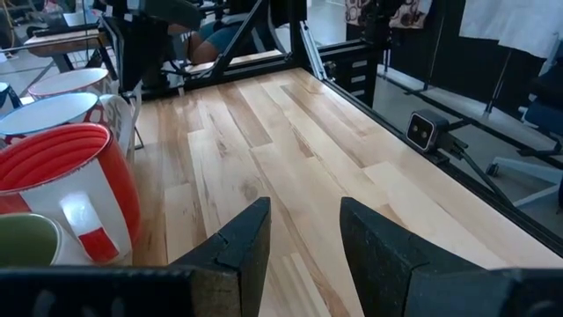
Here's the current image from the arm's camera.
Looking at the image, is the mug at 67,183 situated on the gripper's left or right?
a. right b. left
b
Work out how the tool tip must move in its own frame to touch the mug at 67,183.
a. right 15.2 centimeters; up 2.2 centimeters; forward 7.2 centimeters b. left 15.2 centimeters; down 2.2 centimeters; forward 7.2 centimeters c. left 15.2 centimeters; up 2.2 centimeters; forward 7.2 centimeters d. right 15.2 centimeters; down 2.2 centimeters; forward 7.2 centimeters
b
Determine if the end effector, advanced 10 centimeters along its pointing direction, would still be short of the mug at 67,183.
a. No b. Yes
a
